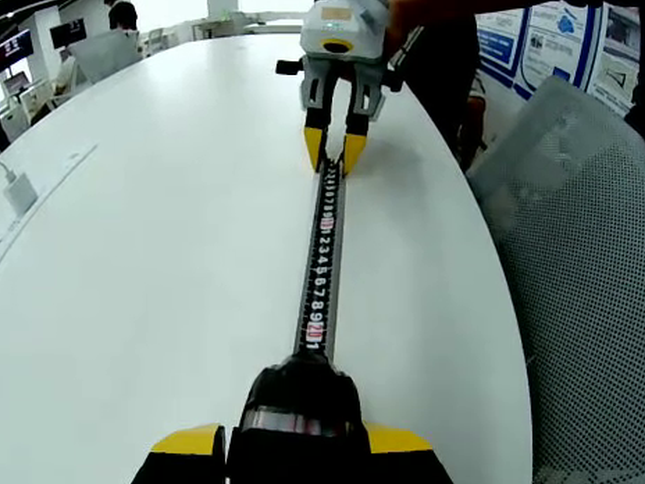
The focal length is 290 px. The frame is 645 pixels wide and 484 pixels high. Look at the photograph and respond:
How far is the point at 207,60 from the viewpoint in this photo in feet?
2.660

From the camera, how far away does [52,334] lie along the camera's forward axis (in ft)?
0.521

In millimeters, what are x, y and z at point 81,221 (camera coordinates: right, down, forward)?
(-267, -33, 250)

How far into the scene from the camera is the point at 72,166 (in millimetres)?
339

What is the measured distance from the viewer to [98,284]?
7.81 inches

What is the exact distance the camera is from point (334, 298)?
0.205 meters

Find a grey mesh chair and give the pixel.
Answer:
(627, 334)

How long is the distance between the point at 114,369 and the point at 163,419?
0.054 meters

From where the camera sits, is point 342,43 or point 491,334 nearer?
point 491,334

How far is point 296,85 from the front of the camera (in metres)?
0.555

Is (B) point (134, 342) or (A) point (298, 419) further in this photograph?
(B) point (134, 342)

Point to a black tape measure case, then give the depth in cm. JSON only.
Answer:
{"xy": [296, 452], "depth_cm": 6.8}

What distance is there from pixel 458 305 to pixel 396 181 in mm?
159

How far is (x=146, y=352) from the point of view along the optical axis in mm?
165

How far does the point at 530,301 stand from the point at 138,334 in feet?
1.129

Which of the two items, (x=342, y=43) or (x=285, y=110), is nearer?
(x=342, y=43)

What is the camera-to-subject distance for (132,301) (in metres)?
0.191

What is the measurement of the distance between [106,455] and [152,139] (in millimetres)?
412

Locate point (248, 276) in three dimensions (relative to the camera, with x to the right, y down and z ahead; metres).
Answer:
(-0.056, 0.025, 0.216)
